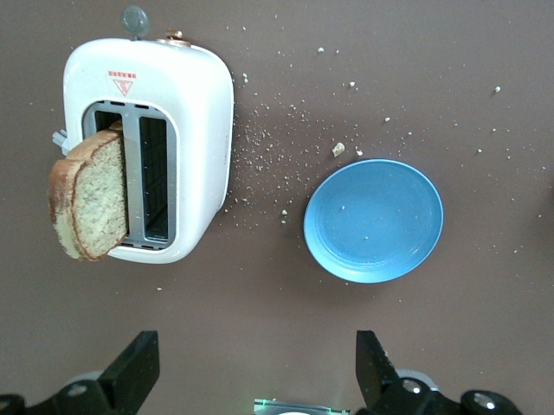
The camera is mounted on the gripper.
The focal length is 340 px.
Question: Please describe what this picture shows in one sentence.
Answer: A white toaster with a slice of bread in one slot stands beside a round blue plate on a brown surface scattered with crumbs, with two black gripper fingers visible at the bottom.

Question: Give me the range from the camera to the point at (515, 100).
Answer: ~42.7cm

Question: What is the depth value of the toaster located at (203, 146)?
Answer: ~32.4cm

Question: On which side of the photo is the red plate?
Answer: The plate is blue; it is on the right.

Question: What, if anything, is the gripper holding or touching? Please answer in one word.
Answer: Nothing

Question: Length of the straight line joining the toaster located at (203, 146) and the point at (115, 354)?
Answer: ~52.7cm

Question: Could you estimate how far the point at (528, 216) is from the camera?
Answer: ~49.1cm

